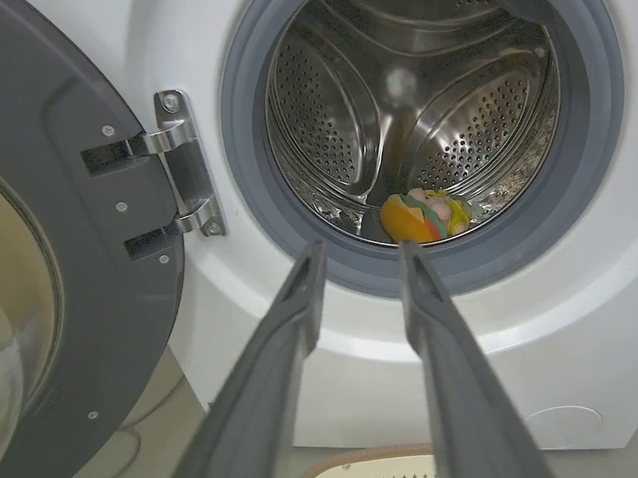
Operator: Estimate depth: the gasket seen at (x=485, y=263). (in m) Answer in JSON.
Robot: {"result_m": 0.339}
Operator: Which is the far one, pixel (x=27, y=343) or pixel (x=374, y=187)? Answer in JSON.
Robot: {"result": "pixel (x=374, y=187)"}
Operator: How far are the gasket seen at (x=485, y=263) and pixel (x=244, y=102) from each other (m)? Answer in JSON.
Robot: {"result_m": 0.276}
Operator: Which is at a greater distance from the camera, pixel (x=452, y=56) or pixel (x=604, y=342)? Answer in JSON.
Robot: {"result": "pixel (x=452, y=56)"}
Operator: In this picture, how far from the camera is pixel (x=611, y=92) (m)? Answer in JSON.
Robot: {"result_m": 0.233}
